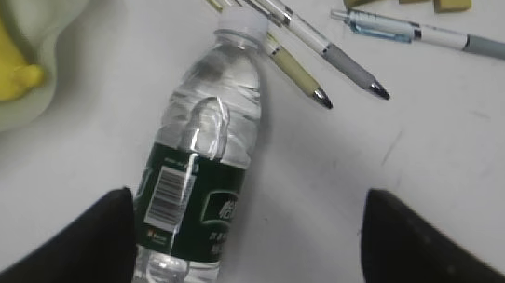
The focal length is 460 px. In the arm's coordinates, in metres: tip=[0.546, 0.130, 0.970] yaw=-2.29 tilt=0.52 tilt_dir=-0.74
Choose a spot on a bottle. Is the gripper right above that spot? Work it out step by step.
Bottle: pixel (200, 190)
Going straight down, the gripper lands at: (239, 198)
Offset right in the image: about -0.022 m
Offset up in the image: about 0.005 m
Image right, in the arm's axes = (cos(yaw), sin(yaw)) = (cos(-2.29), sin(-2.29)) = (-0.659, -0.752)
Image up, in the arm's axes = (-sin(yaw), cos(yaw)) = (0.752, -0.659)
Move = offset right * image right + offset up * image up = -0.022 * (-0.659, -0.752) + 0.005 * (0.752, -0.659) = (0.018, 0.013) m
New position = tip + move = (0.546, 0.130) + (0.018, 0.013) = (0.564, 0.143) m
Distance to move = sqrt(0.018^2 + 0.013^2) = 0.022 m
Lined up (within 0.02 m)? 0.022 >= 0.02, so no
